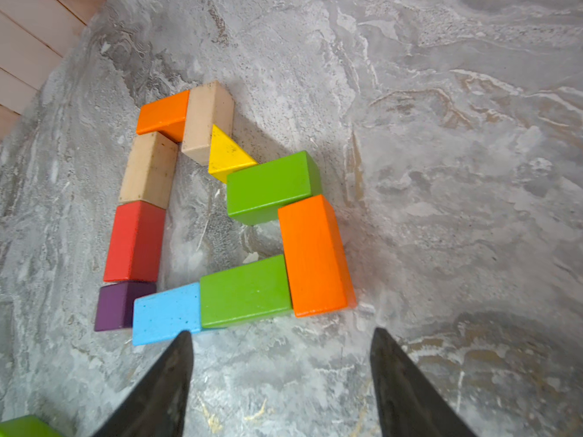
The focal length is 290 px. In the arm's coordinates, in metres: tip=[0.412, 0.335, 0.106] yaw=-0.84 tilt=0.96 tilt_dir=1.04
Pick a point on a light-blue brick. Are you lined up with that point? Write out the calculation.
Light-blue brick: at (167, 311)
Where the gripper would land if lowered vertically: (345, 337)
Gap right in the picture ≈ -0.111 m
Gap up in the picture ≈ 0.012 m
Picture right, in the arm's axes = (cos(yaw), sin(yaw)) = (cos(-0.84), sin(-0.84)) = (0.667, -0.745)
Picture up, in the arm's axes = (-sin(yaw), cos(yaw)) = (0.745, 0.667)
Move = gap right × picture right + gap up × picture up = -0.111 × (0.667, -0.745) + 0.012 × (0.745, 0.667) = (-0.065, 0.091) m
Target = tip + move = (0.412, 0.335) + (-0.065, 0.091) = (0.347, 0.426) m
Length of the move = √((-0.065)² + 0.091²) = 0.112 m
Lined up (within 0.02 m)? 0.112 ≥ 0.02, so no
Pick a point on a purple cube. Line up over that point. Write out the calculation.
Purple cube: at (117, 296)
Where the gripper would land if lowered vertically: (345, 337)
Gap right in the picture ≈ -0.159 m
Gap up in the picture ≈ 0.023 m
Picture right, in the arm's axes = (cos(yaw), sin(yaw)) = (cos(-0.84), sin(-0.84)) = (0.667, -0.745)
Picture up, in the arm's axes = (-sin(yaw), cos(yaw)) = (0.745, 0.667)
Move = gap right × picture right + gap up × picture up = -0.159 × (0.667, -0.745) + 0.023 × (0.745, 0.667) = (-0.089, 0.134) m
Target = tip + move = (0.412, 0.335) + (-0.089, 0.134) = (0.323, 0.469) m
Length of the move = √((-0.089)² + 0.134²) = 0.161 m
Already lined up (within 0.02 m)? 0.161 ≥ 0.02, so no
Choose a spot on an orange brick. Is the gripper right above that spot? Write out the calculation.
Orange brick: at (322, 292)
Where the gripper would land if lowered vertically: (345, 337)
Gap right in the picture ≈ -0.004 m
Gap up in the picture ≈ 0.021 m
Picture right, in the arm's axes = (cos(yaw), sin(yaw)) = (cos(-0.84), sin(-0.84)) = (0.667, -0.745)
Picture up, in the arm's axes = (-sin(yaw), cos(yaw)) = (0.745, 0.667)
Move = gap right × picture right + gap up × picture up = -0.004 × (0.667, -0.745) + 0.021 × (0.745, 0.667) = (0.013, 0.017) m
Target = tip + move = (0.412, 0.335) + (0.013, 0.017) = (0.425, 0.352) m
Length of the move = √(0.013² + 0.017²) = 0.021 m
Lined up (within 0.02 m)? 0.021 ≥ 0.02, so no
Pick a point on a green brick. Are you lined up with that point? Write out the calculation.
Green brick: at (273, 184)
Where the gripper would land if lowered vertically: (345, 337)
Gap right in the picture ≈ -0.033 m
Gap up in the picture ≈ 0.083 m
Picture right, in the arm's axes = (cos(yaw), sin(yaw)) = (cos(-0.84), sin(-0.84)) = (0.667, -0.745)
Picture up, in the arm's axes = (-sin(yaw), cos(yaw)) = (0.745, 0.667)
Move = gap right × picture right + gap up × picture up = -0.033 × (0.667, -0.745) + 0.083 × (0.745, 0.667) = (0.040, 0.080) m
Target = tip + move = (0.412, 0.335) + (0.040, 0.080) = (0.452, 0.415) m
Length of the move = √(0.040² + 0.080²) = 0.089 m
Lined up (within 0.02 m)? 0.089 ≥ 0.02, so no
